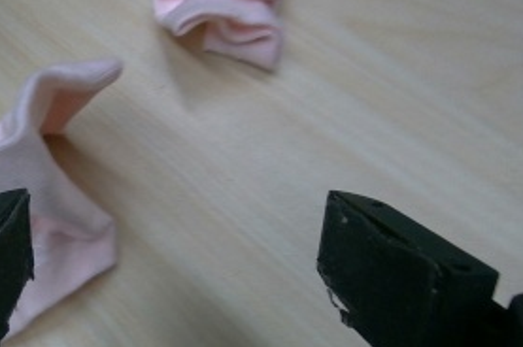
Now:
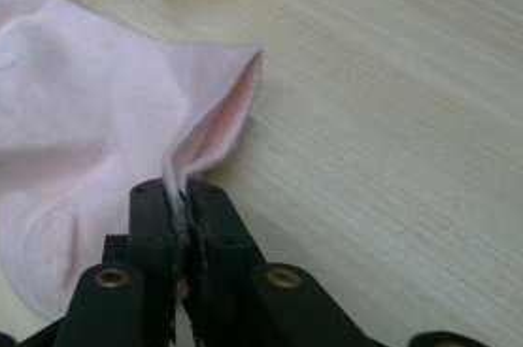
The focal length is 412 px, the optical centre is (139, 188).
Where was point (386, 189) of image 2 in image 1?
hidden
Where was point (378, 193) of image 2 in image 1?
hidden
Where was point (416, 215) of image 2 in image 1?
hidden
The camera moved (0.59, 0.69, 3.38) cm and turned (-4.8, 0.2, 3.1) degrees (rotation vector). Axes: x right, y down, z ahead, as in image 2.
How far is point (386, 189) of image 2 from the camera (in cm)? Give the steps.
Match in image 1: hidden, so can't triangulate
Depth ≈ 11.3 cm
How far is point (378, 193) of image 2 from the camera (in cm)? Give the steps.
Match in image 1: hidden, so can't triangulate
Depth ≈ 11.3 cm
